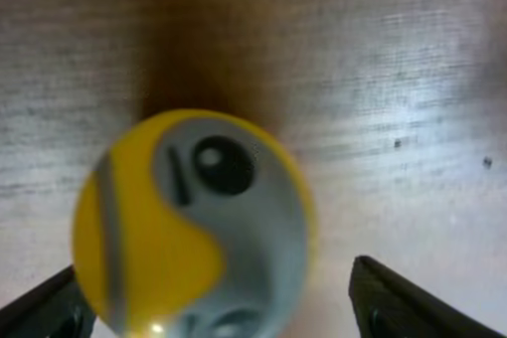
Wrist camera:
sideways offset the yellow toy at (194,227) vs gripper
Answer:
0.6 centimetres to the left.
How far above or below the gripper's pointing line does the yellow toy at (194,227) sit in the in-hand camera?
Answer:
3.2 centimetres up.
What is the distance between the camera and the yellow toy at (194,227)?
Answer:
6.4 centimetres.
